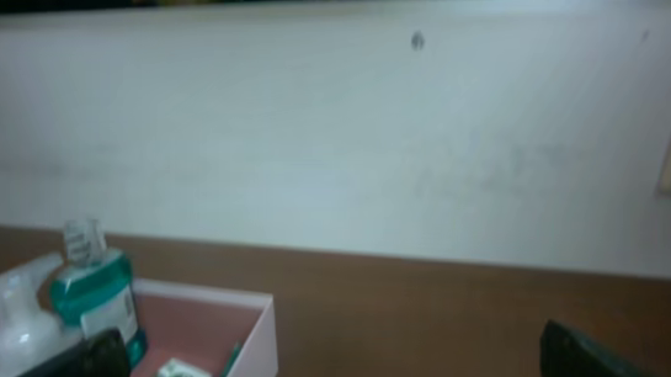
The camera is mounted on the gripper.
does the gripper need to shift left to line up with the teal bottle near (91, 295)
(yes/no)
yes

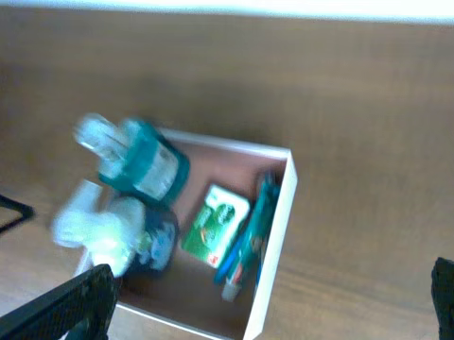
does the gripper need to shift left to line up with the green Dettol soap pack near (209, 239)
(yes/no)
yes

